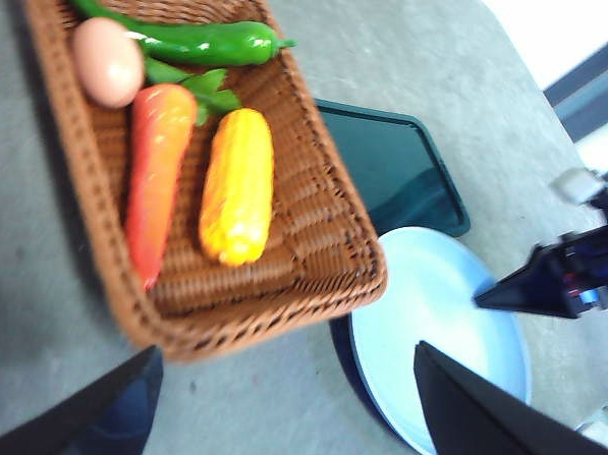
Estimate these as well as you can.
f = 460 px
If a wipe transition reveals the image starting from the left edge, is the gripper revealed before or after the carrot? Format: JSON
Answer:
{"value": "after"}
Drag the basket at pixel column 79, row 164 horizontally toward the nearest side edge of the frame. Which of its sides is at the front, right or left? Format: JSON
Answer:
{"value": "left"}
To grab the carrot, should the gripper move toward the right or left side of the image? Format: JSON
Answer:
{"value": "left"}
